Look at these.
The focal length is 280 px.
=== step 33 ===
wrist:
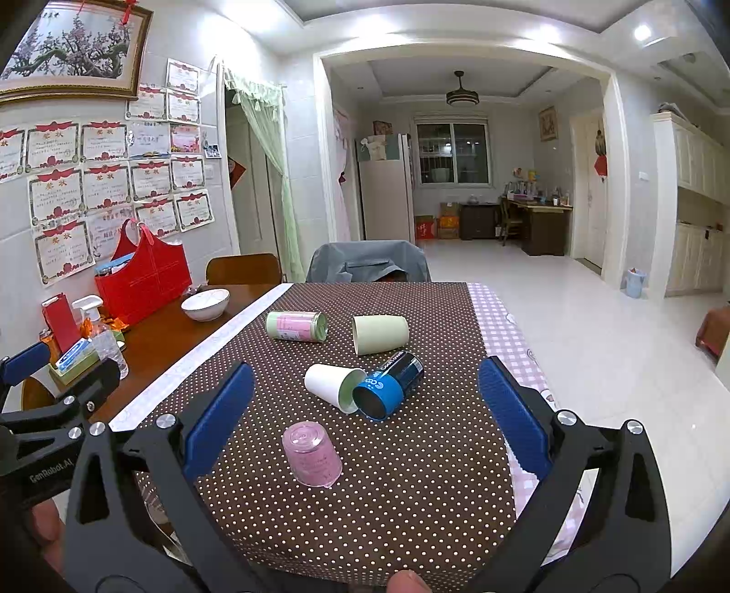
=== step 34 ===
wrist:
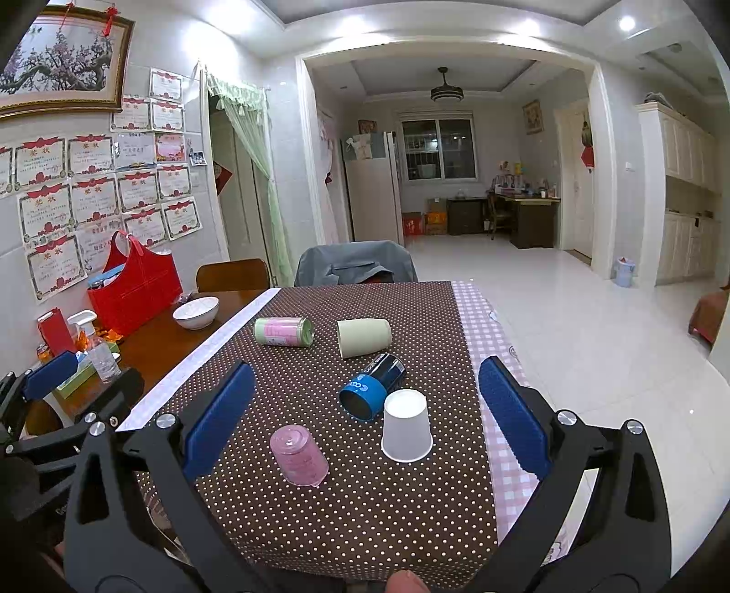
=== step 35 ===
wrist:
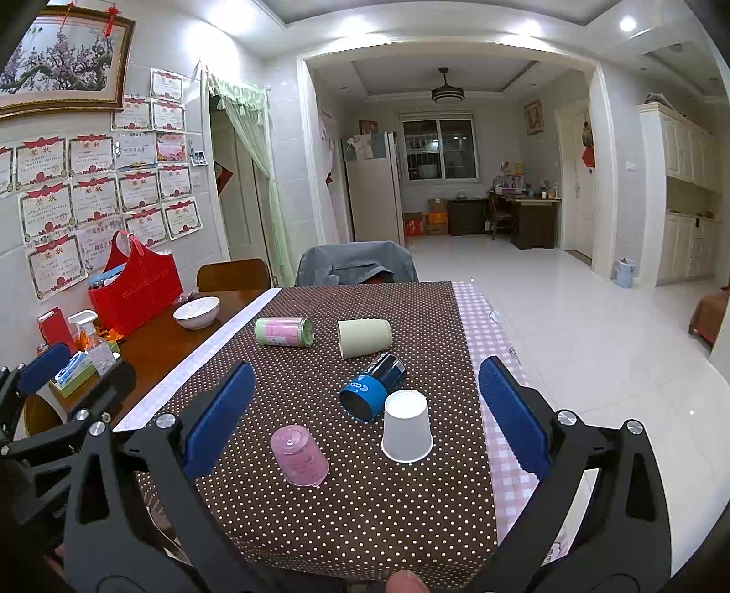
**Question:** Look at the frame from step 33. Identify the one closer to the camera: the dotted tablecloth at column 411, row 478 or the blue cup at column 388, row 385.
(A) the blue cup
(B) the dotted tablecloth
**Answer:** (B) the dotted tablecloth

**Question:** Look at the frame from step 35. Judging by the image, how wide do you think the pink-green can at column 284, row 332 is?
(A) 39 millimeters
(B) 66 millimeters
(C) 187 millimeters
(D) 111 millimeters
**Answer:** (B) 66 millimeters

